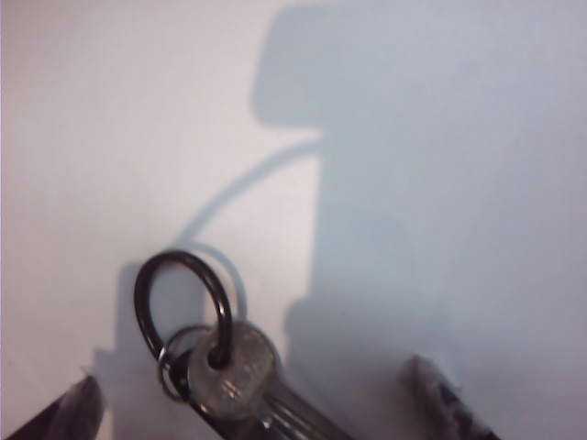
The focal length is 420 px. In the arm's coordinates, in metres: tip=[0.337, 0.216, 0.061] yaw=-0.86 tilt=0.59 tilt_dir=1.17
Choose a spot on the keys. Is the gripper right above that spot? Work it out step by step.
Keys: at (215, 362)
Going straight down, the gripper lands at: (283, 356)
Gap right in the picture ≈ -0.015 m
Gap up in the picture ≈ 0.000 m
Picture right, in the arm's axes = (cos(yaw), sin(yaw)) = (cos(-0.86), sin(-0.86)) = (0.652, -0.758)
Picture up, in the arm's axes = (-sin(yaw), cos(yaw)) = (0.758, 0.652)
Move = gap right × picture right + gap up × picture up = -0.015 × (0.652, -0.758) + 0.000 × (0.758, 0.652) = (-0.010, 0.011) m
Target = tip + move = (0.337, 0.216) + (-0.010, 0.011) = (0.327, 0.227) m
Length of the move = √((-0.010)² + 0.011²) = 0.015 m
Lined up (within 0.02 m)? 0.015 < 0.02, so yes
